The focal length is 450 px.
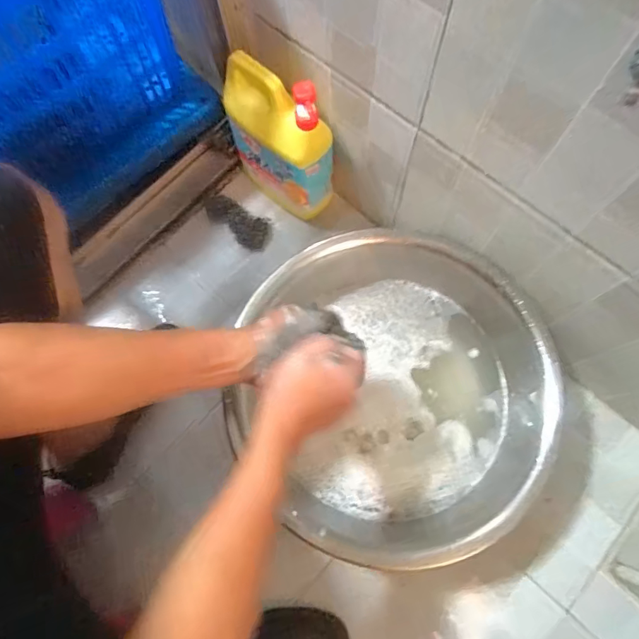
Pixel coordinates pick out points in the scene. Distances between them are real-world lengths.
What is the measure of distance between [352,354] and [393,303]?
31.1 cm

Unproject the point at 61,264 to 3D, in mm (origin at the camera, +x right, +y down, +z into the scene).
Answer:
(-268, -57, 471)

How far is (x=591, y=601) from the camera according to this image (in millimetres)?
683

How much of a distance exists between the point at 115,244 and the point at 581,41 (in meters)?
0.76

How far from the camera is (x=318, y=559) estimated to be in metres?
0.69

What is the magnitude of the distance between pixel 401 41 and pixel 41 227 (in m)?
0.42

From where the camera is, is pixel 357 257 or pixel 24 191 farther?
pixel 357 257

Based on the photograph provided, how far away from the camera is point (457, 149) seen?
0.55 m

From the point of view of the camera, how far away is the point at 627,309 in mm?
543

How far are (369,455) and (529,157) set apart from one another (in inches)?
17.95

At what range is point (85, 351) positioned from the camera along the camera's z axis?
0.39 metres

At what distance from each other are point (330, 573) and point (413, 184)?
23.36 inches

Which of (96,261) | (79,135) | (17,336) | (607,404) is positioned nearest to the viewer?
(17,336)

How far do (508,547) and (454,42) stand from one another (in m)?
0.68

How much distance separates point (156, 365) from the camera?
16.89 inches

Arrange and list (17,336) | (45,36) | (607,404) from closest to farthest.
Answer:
(17,336)
(45,36)
(607,404)

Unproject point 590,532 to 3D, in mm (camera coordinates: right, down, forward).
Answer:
(424, 333, 707)

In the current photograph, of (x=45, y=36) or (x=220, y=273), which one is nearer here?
(x=45, y=36)

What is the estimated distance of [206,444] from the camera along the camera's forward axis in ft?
2.56

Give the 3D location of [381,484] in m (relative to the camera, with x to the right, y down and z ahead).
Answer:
(0.092, 0.246, 0.674)

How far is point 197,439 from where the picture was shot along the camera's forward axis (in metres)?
0.78

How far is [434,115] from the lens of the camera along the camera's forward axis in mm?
537

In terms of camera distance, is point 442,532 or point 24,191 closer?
point 24,191
